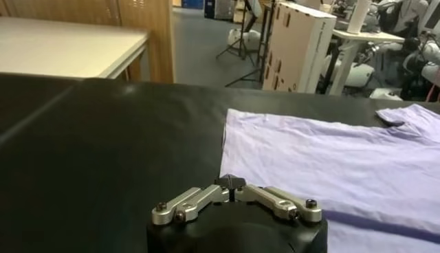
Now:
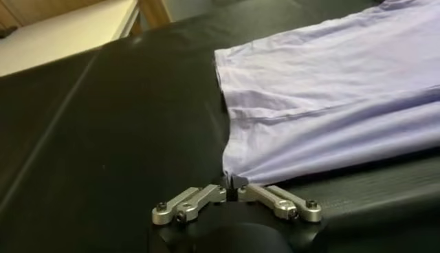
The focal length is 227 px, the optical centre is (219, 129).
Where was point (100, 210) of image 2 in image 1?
out of view
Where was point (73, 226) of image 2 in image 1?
out of view
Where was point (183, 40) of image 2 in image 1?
[184, 111]
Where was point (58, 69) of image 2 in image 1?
[15, 87]
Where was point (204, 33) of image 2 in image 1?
[211, 112]
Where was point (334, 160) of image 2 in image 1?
out of view
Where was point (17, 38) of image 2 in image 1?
out of view
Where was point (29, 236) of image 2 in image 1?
out of view
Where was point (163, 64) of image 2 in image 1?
[150, 137]
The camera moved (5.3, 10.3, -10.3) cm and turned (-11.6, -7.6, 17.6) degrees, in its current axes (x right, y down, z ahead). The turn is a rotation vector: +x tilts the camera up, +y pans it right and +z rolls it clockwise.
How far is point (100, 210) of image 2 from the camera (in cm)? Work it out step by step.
Match in image 1: out of view, so can't triangulate
Estimated depth ≈ 27.0 cm
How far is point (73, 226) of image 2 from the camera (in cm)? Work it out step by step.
Match in image 1: out of view, so can't triangulate
Estimated depth ≈ 26.4 cm
